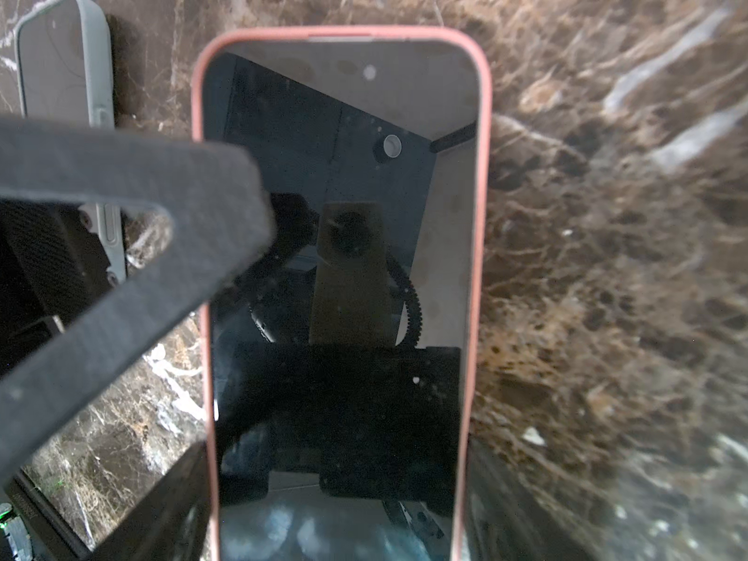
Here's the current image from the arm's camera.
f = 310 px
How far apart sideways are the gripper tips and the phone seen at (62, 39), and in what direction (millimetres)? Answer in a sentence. The side-to-side move that centers the gripper on the phone seen at (62, 39) is 135mm left.
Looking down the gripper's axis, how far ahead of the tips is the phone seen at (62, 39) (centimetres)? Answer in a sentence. The axial distance from the jaws to the phone seen at (62, 39) is 12.0cm.
